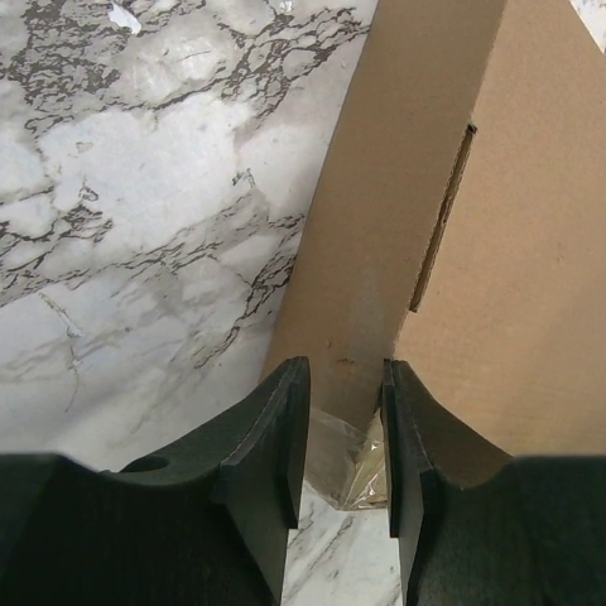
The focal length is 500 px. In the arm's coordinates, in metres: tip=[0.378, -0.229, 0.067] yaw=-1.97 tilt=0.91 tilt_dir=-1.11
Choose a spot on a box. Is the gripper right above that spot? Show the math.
Box: at (504, 230)
Spot straight below the gripper: (257, 333)
Error right in the picture ≈ 0.061 m
Error up in the picture ≈ 0.040 m
Picture right, in the arm's axes = (cos(yaw), sin(yaw)) = (cos(-1.97), sin(-1.97)) = (-0.389, -0.921)
Picture up, in the arm's axes = (-sin(yaw), cos(yaw)) = (0.921, -0.389)
Move = error right × picture right + error up × picture up = 0.061 × (-0.389, -0.921) + 0.040 × (0.921, -0.389) = (0.013, -0.072) m
Goal = tip + move = (0.378, -0.229) + (0.013, -0.072) = (0.391, -0.301) m
Length of the move = √(0.013² + (-0.072)²) = 0.073 m
Lined up (within 0.02 m)? 0.073 ≥ 0.02, so no
